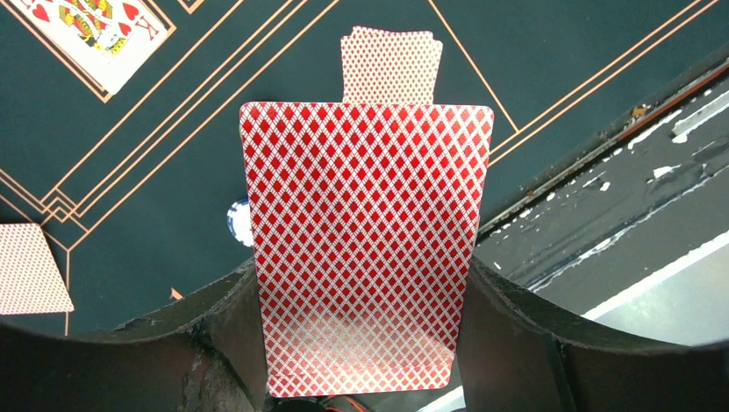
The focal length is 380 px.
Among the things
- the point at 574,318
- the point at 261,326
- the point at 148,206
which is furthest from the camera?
the point at 148,206

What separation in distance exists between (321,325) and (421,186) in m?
0.05

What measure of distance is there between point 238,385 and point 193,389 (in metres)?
0.03

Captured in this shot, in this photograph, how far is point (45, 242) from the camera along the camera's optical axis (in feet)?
1.01

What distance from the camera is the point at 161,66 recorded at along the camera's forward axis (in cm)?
26.5

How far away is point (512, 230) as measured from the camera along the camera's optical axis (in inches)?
12.21

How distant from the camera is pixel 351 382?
0.412ft

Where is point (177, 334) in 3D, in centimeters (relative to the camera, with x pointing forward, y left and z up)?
(6.5, 3.2, -2.2)

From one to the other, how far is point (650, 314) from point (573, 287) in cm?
8.2

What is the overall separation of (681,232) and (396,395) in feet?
0.95

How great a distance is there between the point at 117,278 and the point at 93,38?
0.19 metres

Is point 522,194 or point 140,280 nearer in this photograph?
point 522,194

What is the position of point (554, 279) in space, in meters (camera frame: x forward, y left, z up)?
(0.321, -0.163, -0.063)

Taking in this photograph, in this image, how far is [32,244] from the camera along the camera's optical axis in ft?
1.01

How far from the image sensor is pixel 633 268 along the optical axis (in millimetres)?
317

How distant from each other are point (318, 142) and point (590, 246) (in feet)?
0.98

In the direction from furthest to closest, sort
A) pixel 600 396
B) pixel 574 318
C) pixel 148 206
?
pixel 148 206 > pixel 574 318 > pixel 600 396

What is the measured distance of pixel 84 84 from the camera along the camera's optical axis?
270 mm

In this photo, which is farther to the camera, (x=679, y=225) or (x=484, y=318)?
(x=679, y=225)

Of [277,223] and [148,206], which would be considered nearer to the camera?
[277,223]

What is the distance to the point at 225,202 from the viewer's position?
30.0 cm

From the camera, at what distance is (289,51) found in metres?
0.26

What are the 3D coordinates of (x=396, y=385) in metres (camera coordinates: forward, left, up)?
(0.128, -0.011, -0.061)
